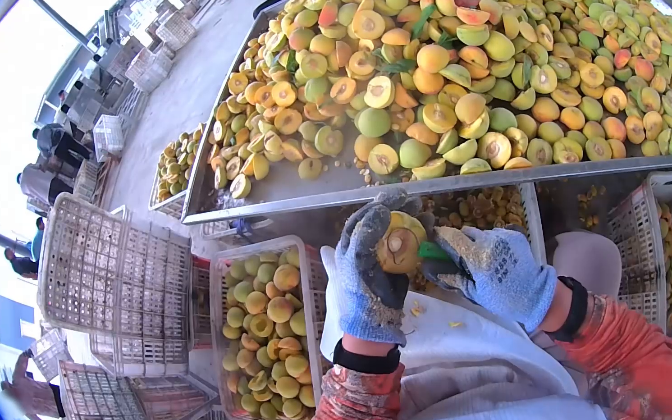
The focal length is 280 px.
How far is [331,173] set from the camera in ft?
1.950

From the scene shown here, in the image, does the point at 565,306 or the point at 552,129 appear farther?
the point at 552,129

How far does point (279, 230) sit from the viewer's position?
88.3 centimetres

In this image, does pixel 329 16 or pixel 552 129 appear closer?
pixel 552 129

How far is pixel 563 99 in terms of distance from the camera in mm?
386

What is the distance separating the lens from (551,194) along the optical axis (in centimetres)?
70.4

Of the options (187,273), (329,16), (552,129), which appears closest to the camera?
(552,129)

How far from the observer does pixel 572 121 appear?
37.4 centimetres

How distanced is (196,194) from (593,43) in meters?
1.235

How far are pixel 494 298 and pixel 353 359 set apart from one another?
15.0 centimetres

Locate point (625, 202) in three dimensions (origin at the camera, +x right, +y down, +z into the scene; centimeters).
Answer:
(80.8, -2.3, 45.2)

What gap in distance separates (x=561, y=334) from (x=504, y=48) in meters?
0.511

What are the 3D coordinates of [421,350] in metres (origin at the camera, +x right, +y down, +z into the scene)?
(0.124, 0.215, 0.368)

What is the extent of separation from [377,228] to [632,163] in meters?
0.530

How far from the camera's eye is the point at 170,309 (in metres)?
0.755

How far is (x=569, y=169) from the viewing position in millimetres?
345

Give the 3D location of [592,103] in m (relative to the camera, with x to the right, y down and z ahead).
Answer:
(0.530, -0.233, 0.360)

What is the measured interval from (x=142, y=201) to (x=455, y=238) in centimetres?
248.5

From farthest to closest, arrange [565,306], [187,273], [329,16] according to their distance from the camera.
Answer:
[187,273], [329,16], [565,306]

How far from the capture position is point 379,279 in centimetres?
24.9

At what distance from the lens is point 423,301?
44.6 centimetres

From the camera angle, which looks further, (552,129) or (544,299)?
(552,129)

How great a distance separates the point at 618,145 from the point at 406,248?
51.2cm
